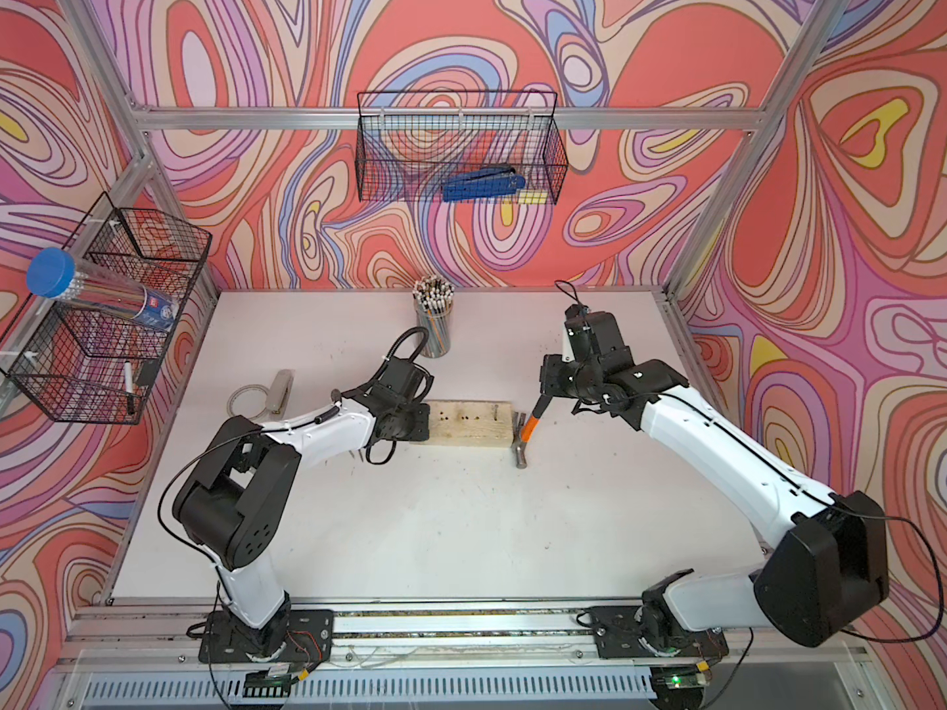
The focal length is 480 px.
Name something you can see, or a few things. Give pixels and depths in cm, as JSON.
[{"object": "clear bottle blue cap", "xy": [53, 271], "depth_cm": 63.0}]
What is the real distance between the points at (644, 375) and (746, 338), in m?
0.58
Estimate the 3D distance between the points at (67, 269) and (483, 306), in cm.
89.2
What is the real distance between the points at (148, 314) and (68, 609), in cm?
48.2
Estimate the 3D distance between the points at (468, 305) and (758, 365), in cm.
64.6
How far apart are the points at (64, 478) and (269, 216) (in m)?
0.64
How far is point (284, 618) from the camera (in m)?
0.66
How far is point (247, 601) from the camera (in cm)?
58.2
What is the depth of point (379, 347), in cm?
110.8
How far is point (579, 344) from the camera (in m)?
0.65
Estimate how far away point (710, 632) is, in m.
0.75
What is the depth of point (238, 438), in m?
0.50
